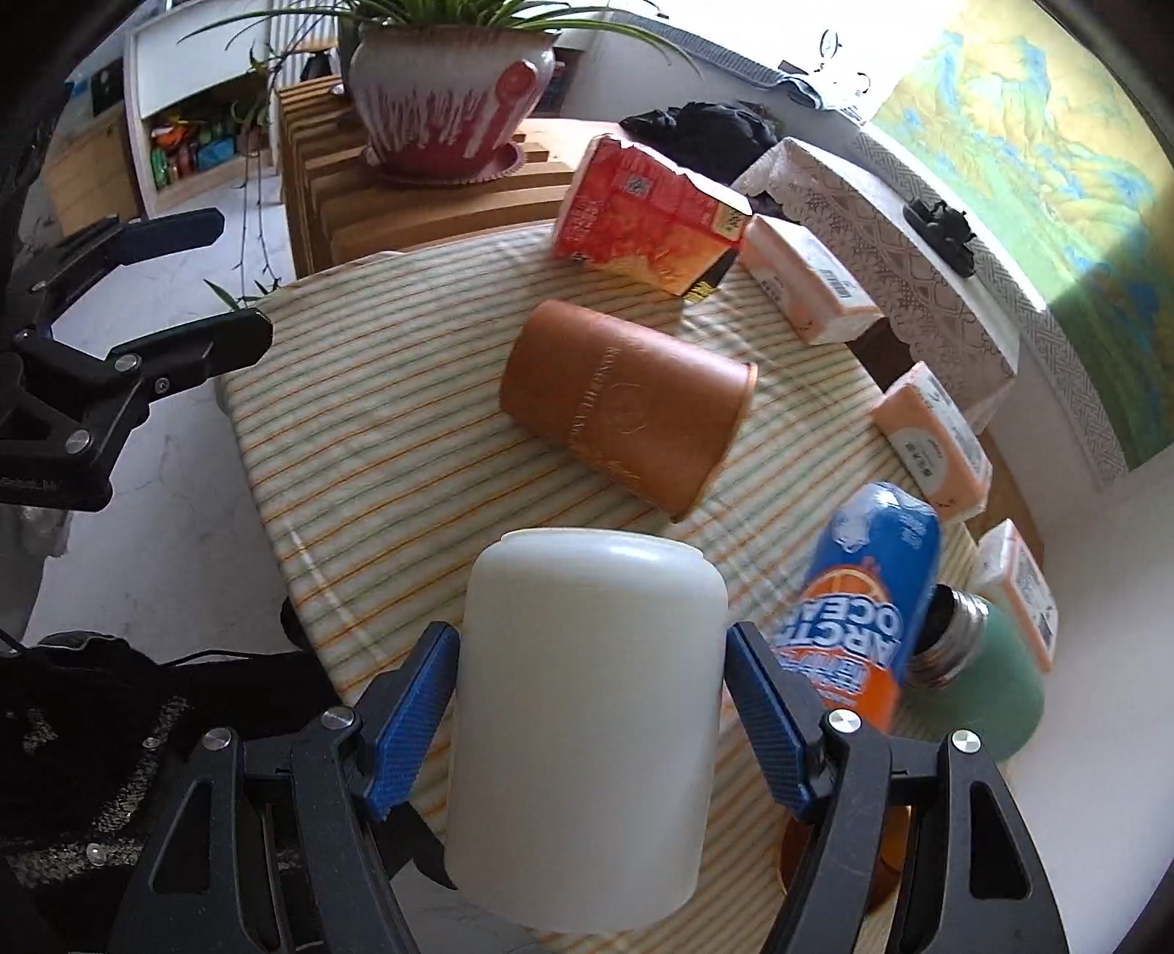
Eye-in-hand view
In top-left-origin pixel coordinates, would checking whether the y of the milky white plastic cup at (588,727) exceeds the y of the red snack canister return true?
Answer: Yes
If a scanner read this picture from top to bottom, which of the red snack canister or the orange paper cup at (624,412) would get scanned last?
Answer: The orange paper cup
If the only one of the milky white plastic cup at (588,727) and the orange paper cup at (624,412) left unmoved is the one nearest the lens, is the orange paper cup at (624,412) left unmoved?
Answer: No
